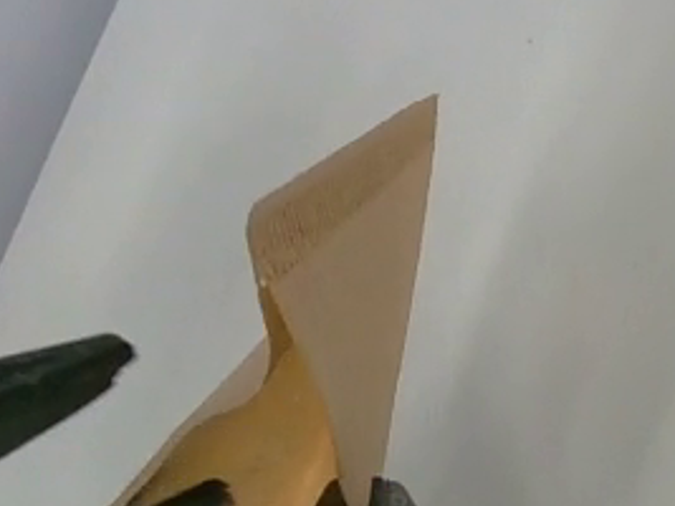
shallower of the point at (x=524, y=213) and the point at (x=115, y=423) = point at (x=524, y=213)
the point at (x=3, y=112) depth from viewpoint (millimeters) = 764
true distance the point at (x=203, y=185) to the point at (x=524, y=213) (millimeters) = 226
the point at (x=582, y=469) depth (from camera) (millimeters) = 456
depth reading for the point at (x=362, y=92) (millimeters) = 615
the point at (x=77, y=494) camera depth (millimeters) = 610
